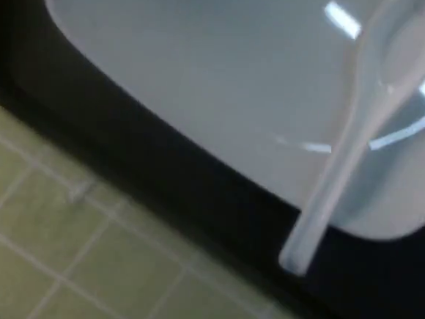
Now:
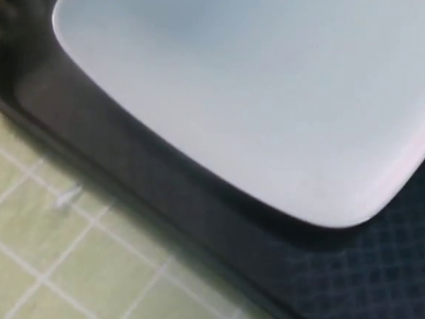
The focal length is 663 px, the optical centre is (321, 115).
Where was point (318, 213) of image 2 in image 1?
[363, 221]
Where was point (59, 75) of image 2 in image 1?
[56, 42]
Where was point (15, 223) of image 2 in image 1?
[25, 221]
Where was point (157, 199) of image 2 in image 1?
[179, 195]
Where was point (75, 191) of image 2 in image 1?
[88, 182]
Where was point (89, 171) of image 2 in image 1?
[101, 167]
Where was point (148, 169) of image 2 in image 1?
[167, 160]
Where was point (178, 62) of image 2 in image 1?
[196, 23]
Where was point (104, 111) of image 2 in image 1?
[112, 88]
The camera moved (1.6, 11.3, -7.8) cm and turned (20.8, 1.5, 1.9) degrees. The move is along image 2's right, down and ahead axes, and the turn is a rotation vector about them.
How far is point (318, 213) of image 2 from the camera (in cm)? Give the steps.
Match in image 1: (363, 221)
Lens distortion: small
Without the rotation = (363, 221) rotated by (-20.8, -1.5, -1.9) degrees = (358, 494)
Disparity in y = 494 - 213 = 281 px
Pixels from centre = 494 - 115 = 379 px
Depth = (focal length * move down - pixels from centre * move ahead) / disparity = (663 * 11.3 - 379 * (-7.8)) / 281 = (7491.9 - (-2956.2)) / 281 = 10448.1 / 281 = 37.2 cm
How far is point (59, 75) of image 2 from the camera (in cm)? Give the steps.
Match in image 1: (56, 42)
Lens distortion: small
Without the rotation = (56, 42) rotated by (-20.8, -1.5, -1.9) degrees = (29, 297)
Disparity in y = 297 - 75 = 222 px
Pixels from centre = 297 - 115 = 182 px
Depth = (focal length * move down - pixels from centre * move ahead) / disparity = (663 * 11.3 - 182 * (-7.8)) / 222 = (7491.9 - (-1419.6)) / 222 = 8911.5 / 222 = 40.1 cm
